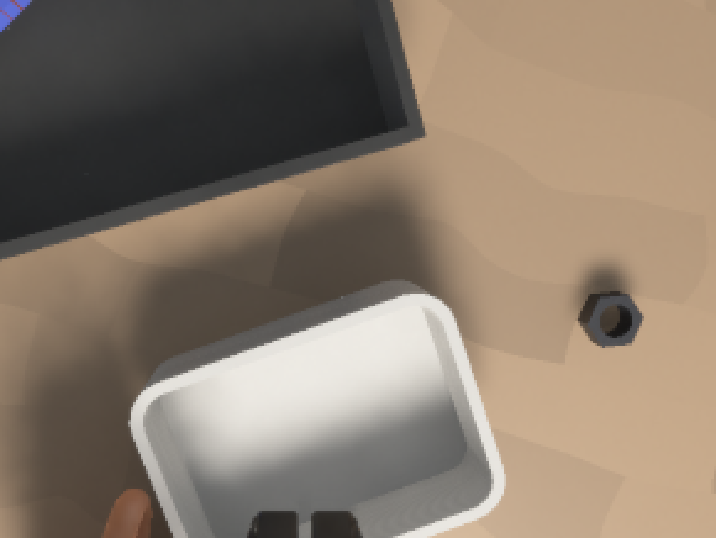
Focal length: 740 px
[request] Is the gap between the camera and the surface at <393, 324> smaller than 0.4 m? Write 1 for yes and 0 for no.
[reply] 1
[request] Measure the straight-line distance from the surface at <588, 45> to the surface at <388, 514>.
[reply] Estimated: 0.189 m.
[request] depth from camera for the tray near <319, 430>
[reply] About 0.281 m.
